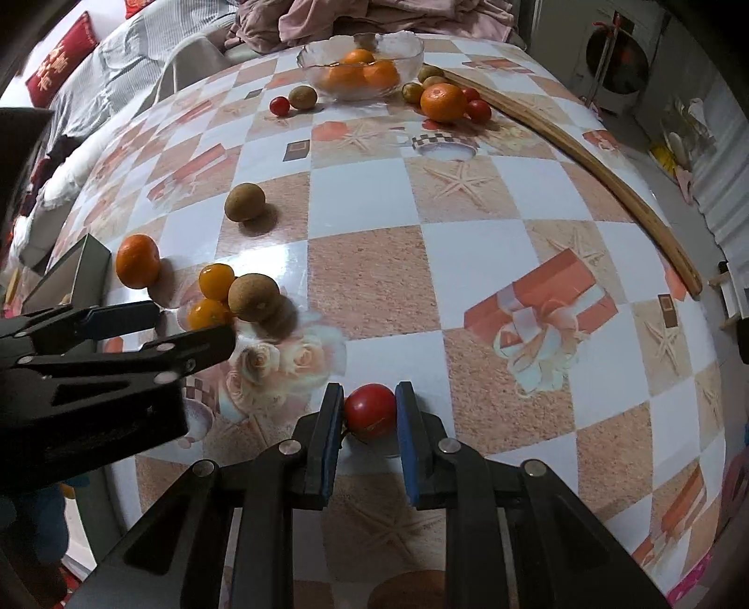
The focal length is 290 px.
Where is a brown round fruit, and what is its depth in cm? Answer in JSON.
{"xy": [253, 294], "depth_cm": 13.1}
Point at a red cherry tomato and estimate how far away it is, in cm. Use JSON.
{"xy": [370, 406], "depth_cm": 11.1}
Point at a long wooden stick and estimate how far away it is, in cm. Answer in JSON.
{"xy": [505, 104], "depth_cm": 18.6}
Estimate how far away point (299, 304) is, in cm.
15.0
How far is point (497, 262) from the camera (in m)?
0.146
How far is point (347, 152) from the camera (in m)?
0.187
